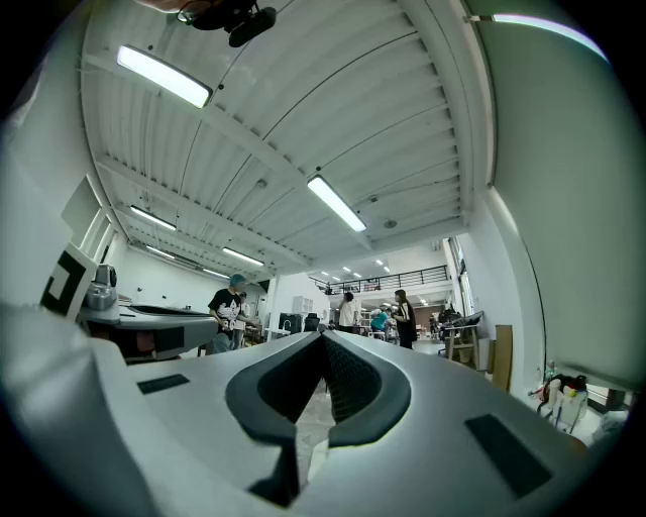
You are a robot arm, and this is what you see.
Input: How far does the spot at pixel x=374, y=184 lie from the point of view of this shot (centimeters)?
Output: It's roughly 192.7 cm from the lens.
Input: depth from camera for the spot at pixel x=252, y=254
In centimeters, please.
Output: It's 446.2 cm away.
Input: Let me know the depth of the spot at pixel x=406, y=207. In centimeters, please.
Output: Around 226.2 cm.
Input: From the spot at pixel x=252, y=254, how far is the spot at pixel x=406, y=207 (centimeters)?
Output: About 421.3 cm, straight-line.
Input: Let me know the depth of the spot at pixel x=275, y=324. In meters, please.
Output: Depth: 4.737 m.
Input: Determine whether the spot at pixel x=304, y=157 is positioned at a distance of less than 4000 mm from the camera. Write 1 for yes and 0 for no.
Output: 1
